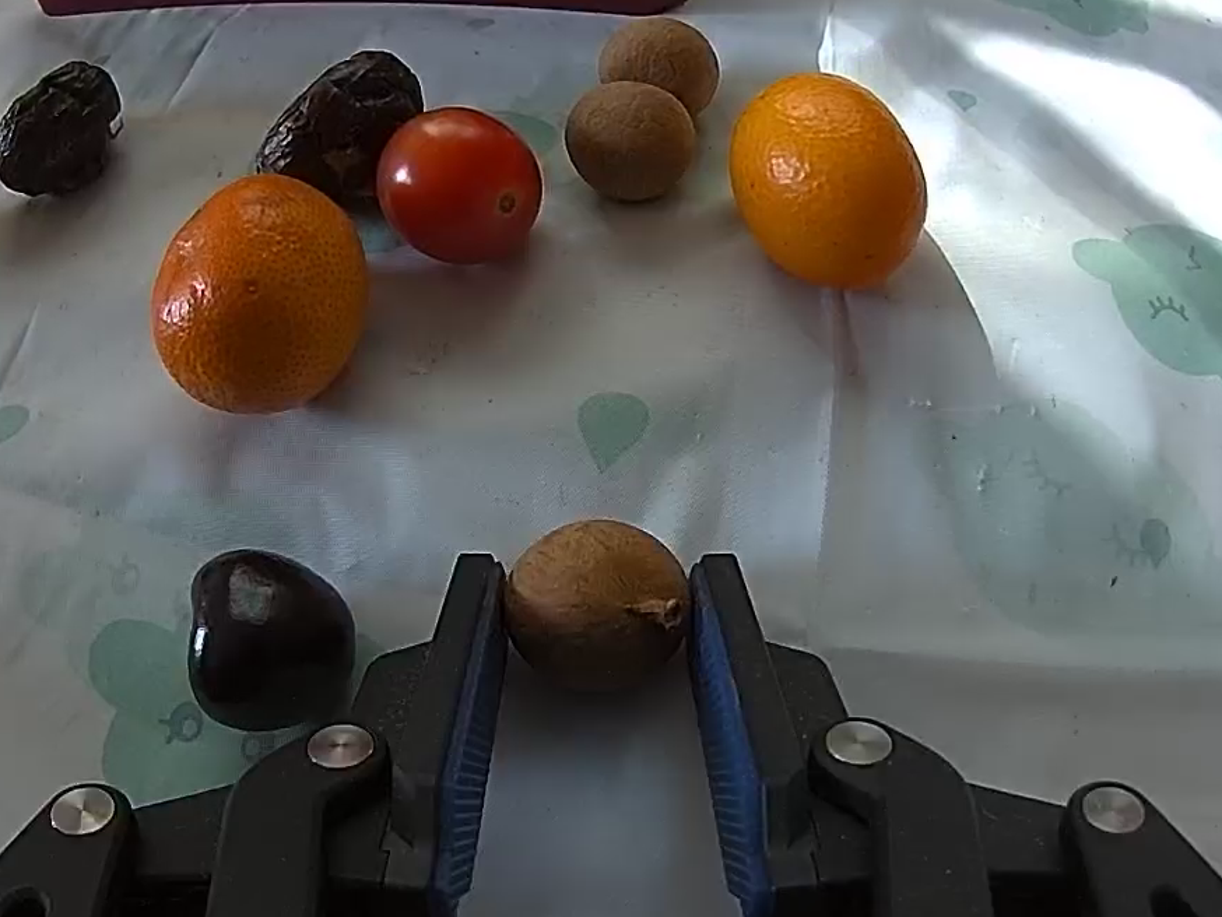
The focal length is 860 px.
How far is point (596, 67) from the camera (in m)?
0.198
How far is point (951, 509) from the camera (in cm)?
13.3
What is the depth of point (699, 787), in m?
0.112
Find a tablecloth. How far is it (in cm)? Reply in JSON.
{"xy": [1158, 393], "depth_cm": 14.2}
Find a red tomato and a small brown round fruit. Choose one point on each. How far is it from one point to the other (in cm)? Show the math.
Red tomato: pixel (459, 186), depth ~ 14.9 cm
Small brown round fruit: pixel (599, 605), depth ~ 11.0 cm
Gap across the image ~ 6.7 cm
Depth gap = 14.9 - 11.0 = 3.9 cm
Distance = sqrt(gap across the image**2 + depth gap**2) = sqrt(6.7**2 + 3.9**2) = 7.8 cm
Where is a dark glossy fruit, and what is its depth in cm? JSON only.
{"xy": [270, 638], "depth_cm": 10.9}
